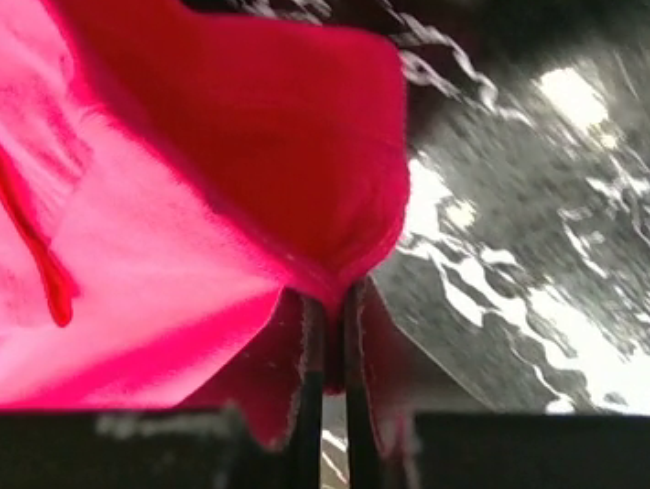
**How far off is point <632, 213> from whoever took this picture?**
Approximately 0.153 meters.

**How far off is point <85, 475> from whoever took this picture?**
Approximately 0.033 meters.

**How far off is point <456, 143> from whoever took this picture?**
Approximately 0.157 meters.

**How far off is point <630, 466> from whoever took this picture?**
Approximately 0.033 meters.

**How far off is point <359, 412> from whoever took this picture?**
Approximately 0.078 meters.

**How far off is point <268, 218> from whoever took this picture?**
Approximately 0.144 meters.

